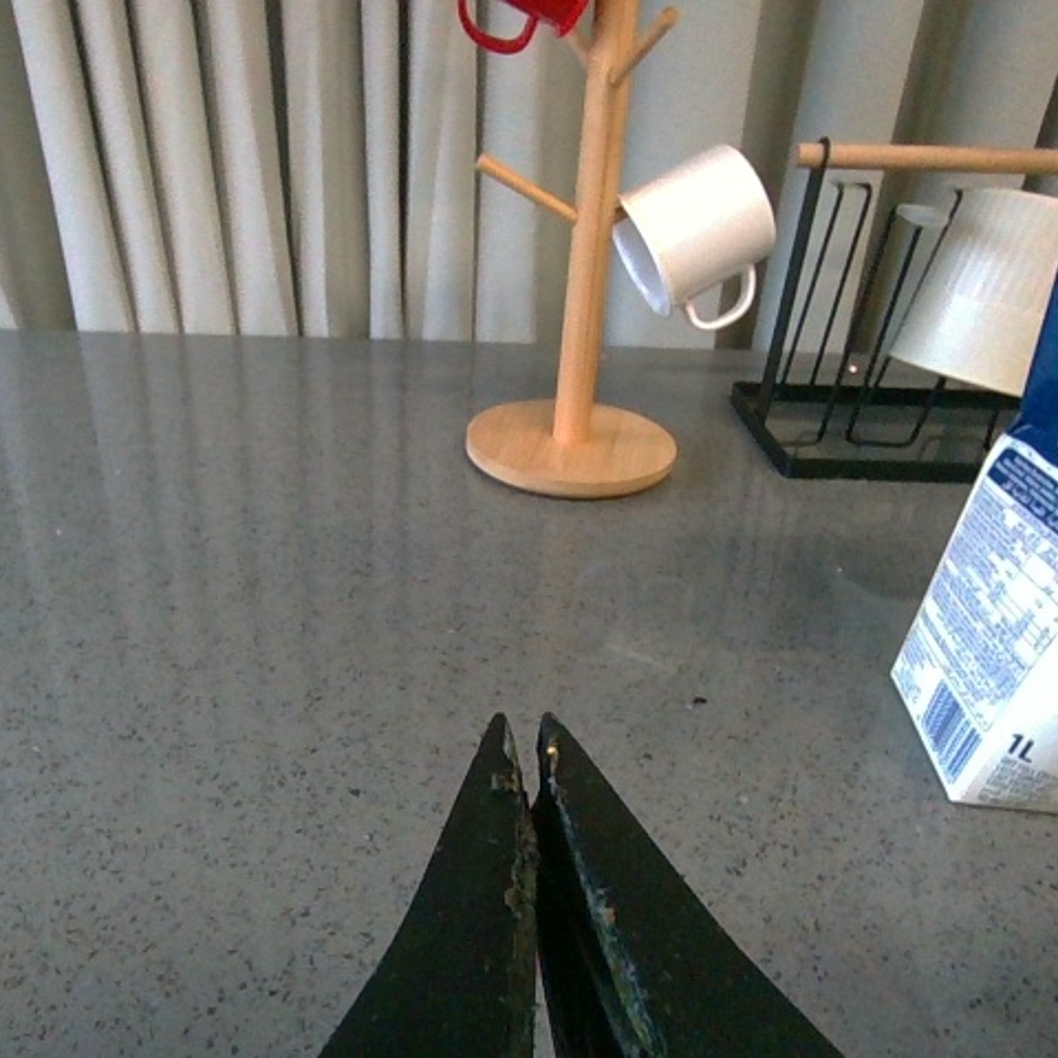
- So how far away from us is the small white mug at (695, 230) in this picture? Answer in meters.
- 0.46 meters
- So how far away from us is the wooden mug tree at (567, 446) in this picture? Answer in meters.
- 0.53 meters
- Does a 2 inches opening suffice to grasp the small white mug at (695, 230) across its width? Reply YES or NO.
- NO
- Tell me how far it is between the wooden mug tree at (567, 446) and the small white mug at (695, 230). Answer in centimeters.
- 14 centimeters
